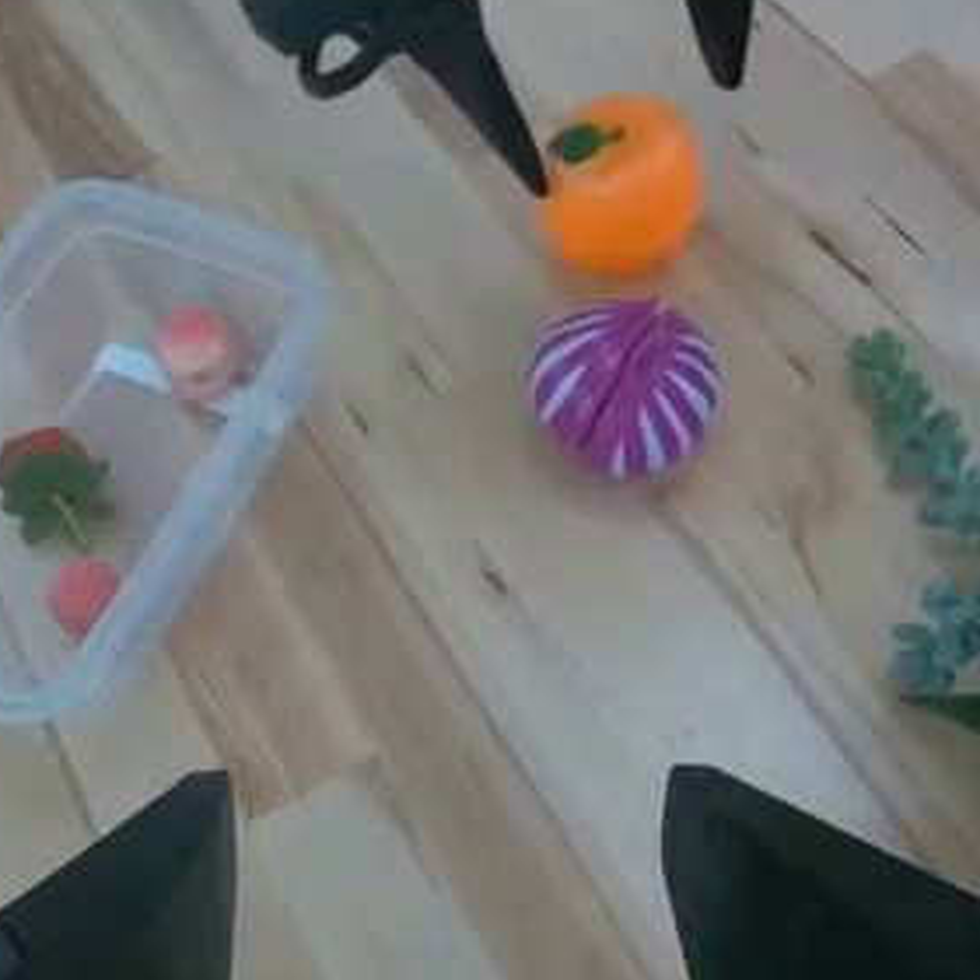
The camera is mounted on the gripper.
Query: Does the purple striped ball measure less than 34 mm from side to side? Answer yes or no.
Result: no
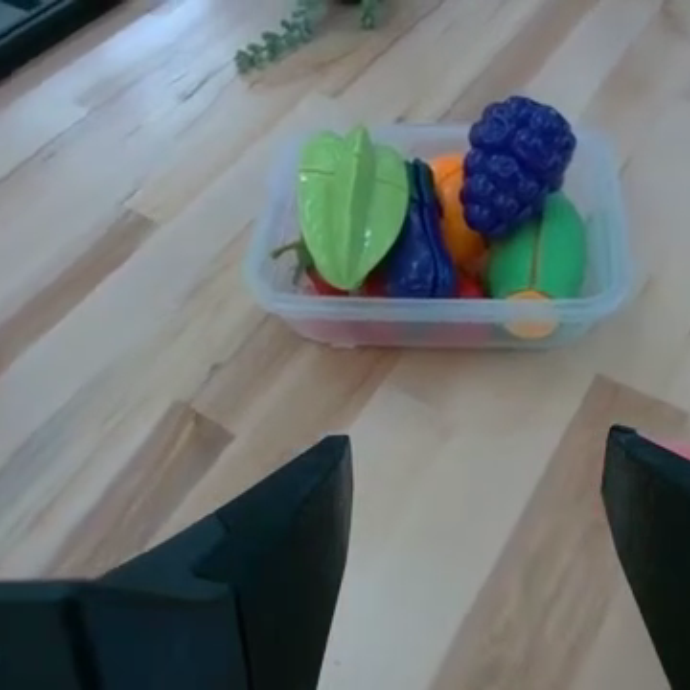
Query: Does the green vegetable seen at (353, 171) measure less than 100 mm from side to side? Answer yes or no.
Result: yes
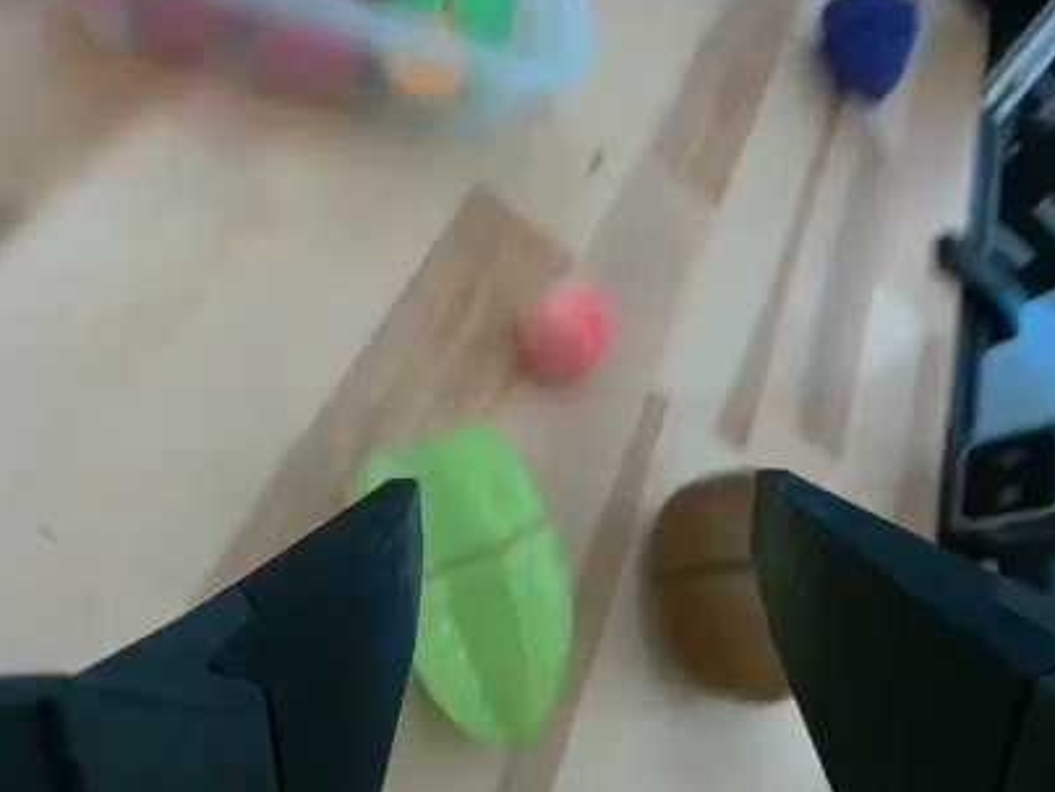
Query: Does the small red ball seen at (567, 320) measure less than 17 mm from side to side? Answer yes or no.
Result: no
